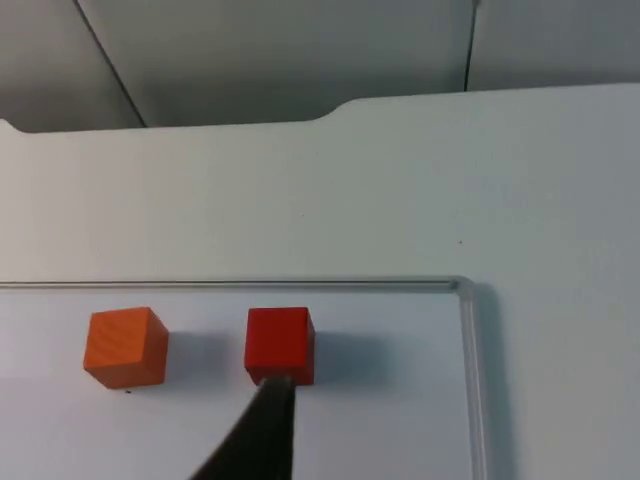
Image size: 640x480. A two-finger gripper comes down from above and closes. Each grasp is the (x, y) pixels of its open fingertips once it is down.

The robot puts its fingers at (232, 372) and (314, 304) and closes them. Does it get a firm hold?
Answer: Yes

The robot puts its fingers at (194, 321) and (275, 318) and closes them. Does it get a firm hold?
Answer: No

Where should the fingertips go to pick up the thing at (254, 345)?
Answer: [[241, 352], [326, 349]]

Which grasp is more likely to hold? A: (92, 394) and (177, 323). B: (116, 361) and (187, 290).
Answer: A

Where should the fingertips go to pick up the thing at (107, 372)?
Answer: [[79, 359], [180, 346]]

